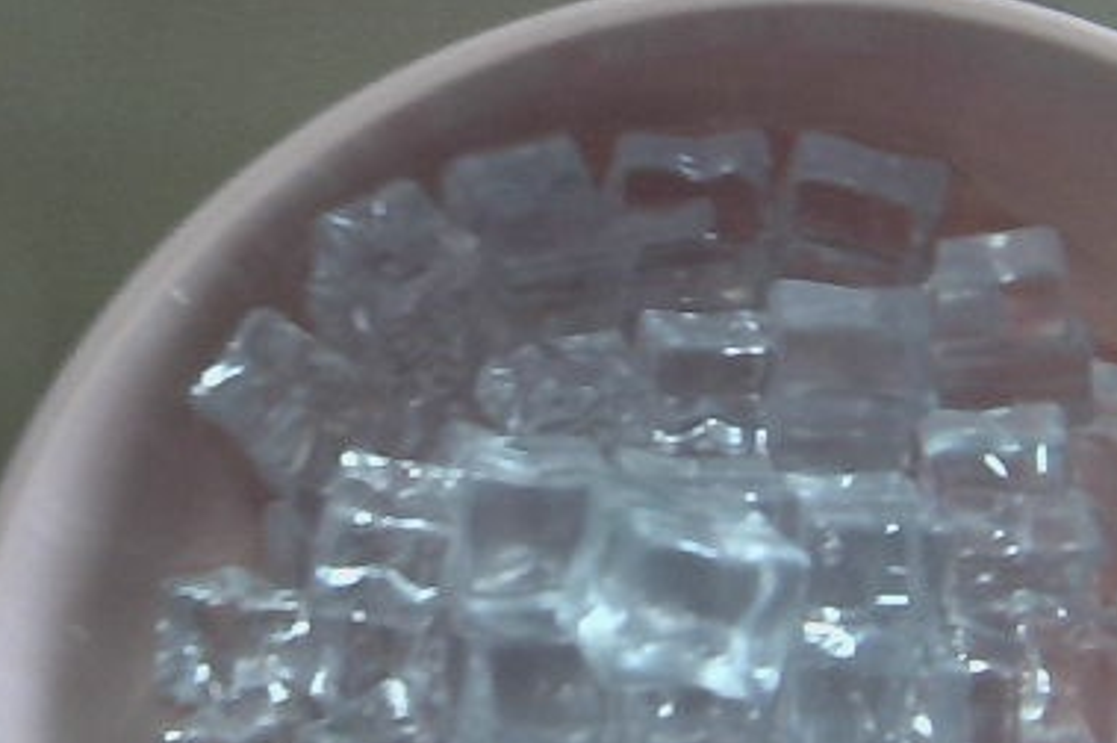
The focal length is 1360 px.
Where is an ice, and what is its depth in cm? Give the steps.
Location: (859, 207)
Opposite edges: (780, 201), (935, 223)
Size in pixels = sqrt((935 - 780)**2 + (223 - 201)**2) = 157 px
Actual size ~ 2.3 cm
Depth = focal length * actual size / size in pixels = 1360 * 2.3 / 157 = 19.9 cm
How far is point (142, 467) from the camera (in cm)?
19.4
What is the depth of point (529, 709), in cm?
20.3
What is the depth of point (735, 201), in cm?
20.9
